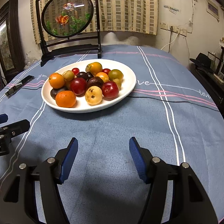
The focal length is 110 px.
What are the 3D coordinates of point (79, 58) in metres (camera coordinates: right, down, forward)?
(-0.164, -0.282, 0.481)

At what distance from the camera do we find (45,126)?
19.3 centimetres

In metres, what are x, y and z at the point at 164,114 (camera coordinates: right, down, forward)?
(0.114, 0.005, 0.209)

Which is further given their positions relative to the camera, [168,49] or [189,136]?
[168,49]

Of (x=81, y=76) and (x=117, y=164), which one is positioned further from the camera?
(x=81, y=76)

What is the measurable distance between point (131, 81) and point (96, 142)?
172 mm

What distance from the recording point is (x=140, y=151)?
0.089m

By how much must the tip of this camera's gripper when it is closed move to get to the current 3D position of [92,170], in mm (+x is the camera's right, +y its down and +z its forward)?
(-19, 49, 9)

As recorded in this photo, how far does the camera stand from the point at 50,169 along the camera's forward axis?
0.193ft

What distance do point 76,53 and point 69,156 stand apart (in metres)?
0.617

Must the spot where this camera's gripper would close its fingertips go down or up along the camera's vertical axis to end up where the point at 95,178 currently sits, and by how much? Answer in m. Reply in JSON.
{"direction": "down", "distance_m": 0.059}

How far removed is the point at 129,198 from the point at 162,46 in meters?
1.293

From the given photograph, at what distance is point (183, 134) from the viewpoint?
0.173m

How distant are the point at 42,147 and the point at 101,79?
7.58 inches

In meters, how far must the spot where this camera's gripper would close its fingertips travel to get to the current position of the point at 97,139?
0.050

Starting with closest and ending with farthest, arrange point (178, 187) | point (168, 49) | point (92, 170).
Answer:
1. point (178, 187)
2. point (92, 170)
3. point (168, 49)

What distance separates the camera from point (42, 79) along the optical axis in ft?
1.038

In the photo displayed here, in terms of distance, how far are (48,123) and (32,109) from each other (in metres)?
0.087

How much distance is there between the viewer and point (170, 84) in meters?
0.280

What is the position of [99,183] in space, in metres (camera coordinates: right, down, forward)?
(-0.016, 0.101, 0.124)

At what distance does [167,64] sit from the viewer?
394mm

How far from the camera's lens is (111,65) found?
0.332 m

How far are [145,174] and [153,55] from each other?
0.554 metres

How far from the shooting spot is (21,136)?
0.169 metres

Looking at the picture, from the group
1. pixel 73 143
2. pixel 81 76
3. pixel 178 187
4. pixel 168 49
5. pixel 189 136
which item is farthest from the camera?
pixel 168 49

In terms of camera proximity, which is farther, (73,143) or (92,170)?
(92,170)

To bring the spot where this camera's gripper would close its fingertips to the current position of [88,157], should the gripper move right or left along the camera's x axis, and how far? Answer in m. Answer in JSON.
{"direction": "left", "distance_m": 0.027}
